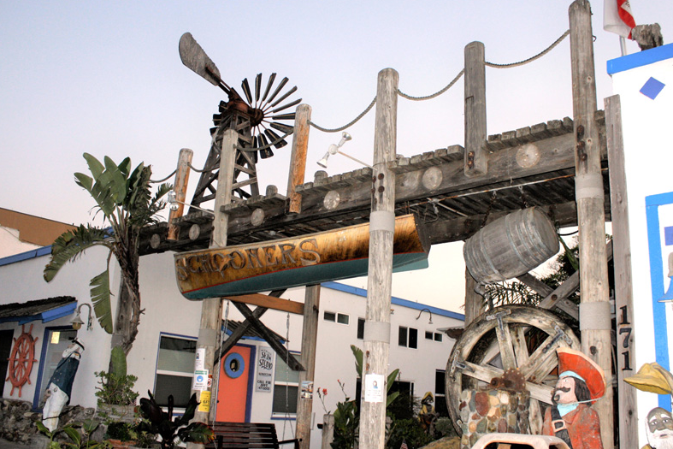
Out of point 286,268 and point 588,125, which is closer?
point 588,125

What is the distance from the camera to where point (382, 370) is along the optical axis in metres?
7.27

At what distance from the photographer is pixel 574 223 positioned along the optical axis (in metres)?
8.85

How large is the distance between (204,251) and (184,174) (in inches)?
92.5

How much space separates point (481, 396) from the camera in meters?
8.14

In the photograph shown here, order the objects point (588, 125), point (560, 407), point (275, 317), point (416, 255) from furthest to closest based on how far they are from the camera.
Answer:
point (275, 317), point (416, 255), point (588, 125), point (560, 407)

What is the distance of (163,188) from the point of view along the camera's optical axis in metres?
11.8

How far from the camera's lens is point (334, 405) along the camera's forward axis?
16.2 m

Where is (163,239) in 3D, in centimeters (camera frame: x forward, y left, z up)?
(1183, 341, -29)

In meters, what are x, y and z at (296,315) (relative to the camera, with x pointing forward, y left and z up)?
(16.11, 1.08, -2.45)

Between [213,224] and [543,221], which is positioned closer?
[543,221]

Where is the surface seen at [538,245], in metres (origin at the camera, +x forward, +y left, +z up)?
(7.20, -2.47, -0.25)

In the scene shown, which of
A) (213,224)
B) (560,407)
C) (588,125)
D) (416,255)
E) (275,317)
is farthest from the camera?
(275,317)

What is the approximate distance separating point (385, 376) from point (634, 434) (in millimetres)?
2820

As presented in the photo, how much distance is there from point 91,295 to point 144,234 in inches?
62.2

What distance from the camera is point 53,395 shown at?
10.8 metres

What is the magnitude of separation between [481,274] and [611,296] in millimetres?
2001

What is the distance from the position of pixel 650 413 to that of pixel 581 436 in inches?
25.4

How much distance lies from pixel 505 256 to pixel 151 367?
817 centimetres

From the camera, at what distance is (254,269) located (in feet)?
30.9

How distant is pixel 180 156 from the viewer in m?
11.7

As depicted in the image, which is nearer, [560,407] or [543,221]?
[560,407]

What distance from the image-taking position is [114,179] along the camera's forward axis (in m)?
11.1
